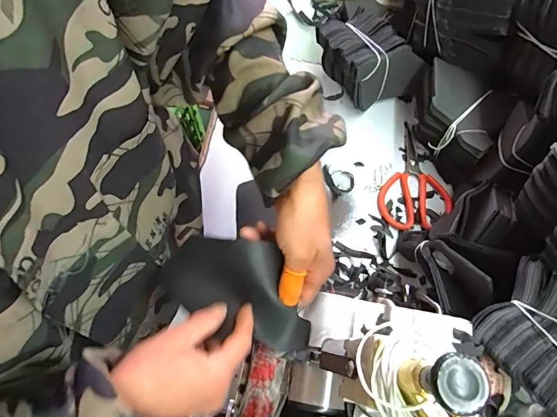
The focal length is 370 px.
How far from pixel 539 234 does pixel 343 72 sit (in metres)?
0.352

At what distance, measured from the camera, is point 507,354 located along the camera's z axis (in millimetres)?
342

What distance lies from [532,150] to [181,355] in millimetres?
446

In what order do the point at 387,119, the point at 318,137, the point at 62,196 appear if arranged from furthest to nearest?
the point at 387,119 → the point at 318,137 → the point at 62,196

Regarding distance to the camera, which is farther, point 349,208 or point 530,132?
point 349,208

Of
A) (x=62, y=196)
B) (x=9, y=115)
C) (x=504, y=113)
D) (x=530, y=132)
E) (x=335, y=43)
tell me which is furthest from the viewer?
(x=335, y=43)

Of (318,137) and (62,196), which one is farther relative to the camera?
(318,137)

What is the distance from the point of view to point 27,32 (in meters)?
0.211

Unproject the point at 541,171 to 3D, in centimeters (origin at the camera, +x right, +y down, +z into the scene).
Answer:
(28.1, -4.0, 38.4)

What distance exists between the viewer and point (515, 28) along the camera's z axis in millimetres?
462

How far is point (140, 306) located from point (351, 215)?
32.2cm

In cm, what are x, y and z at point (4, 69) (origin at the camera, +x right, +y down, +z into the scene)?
(-14.3, -7.3, 20.5)

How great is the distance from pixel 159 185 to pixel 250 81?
0.444ft

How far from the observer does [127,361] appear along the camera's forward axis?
0.280 m

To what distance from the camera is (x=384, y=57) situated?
55.4cm

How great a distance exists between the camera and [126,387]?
269mm

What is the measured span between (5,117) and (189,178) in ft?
0.873

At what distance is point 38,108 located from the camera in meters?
0.226

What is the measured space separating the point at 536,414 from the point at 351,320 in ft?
0.742

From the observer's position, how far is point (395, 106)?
64.6cm

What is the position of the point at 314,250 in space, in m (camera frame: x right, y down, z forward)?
(0.031, 0.036, 0.320)

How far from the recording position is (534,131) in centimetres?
42.3
